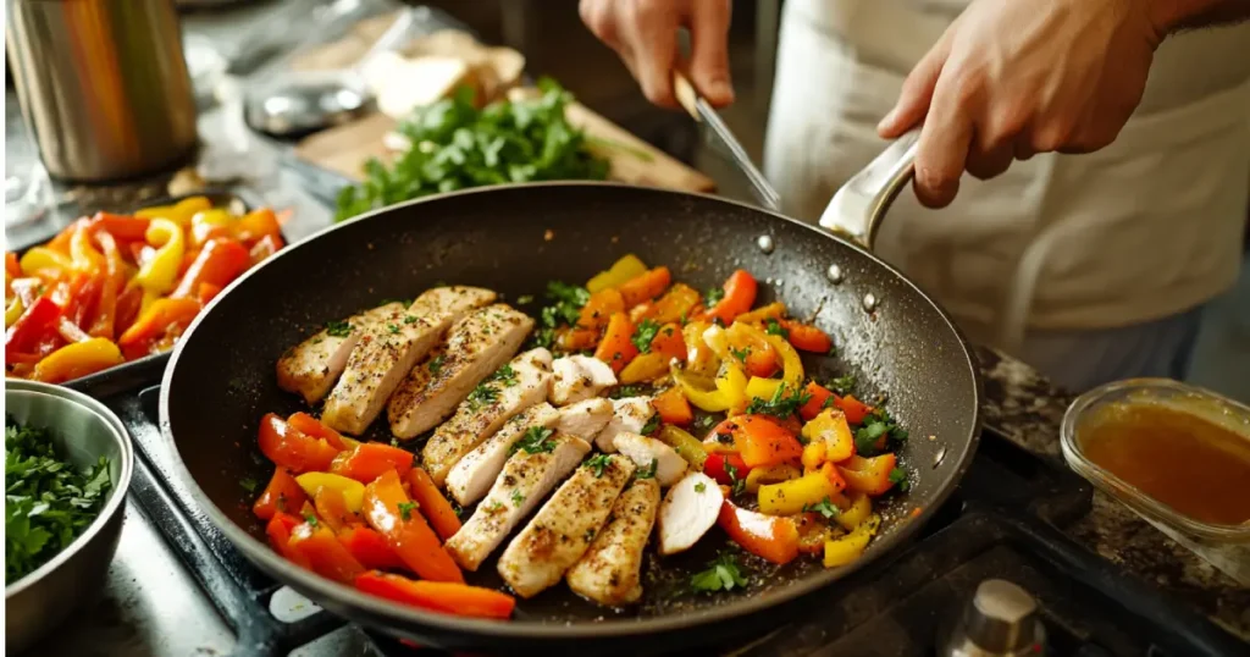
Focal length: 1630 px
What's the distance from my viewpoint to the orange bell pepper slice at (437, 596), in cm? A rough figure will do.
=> about 55 cm
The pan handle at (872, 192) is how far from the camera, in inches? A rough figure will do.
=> about 26 in
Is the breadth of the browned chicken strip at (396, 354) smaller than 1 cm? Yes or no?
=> no
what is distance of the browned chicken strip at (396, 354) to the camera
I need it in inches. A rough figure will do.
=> about 26 in
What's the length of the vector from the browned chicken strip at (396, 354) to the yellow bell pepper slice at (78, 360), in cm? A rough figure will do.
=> about 13 cm
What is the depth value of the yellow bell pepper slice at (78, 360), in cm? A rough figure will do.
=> about 67 cm
